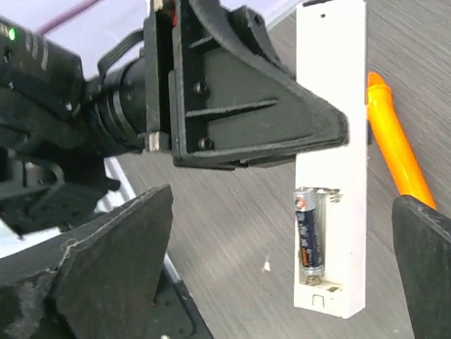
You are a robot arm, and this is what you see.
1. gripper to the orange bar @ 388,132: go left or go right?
Right.
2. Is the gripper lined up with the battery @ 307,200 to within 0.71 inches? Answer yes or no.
No.
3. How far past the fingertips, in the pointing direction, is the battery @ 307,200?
1.0 inches.
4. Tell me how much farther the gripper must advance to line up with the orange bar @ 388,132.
10.6 inches.
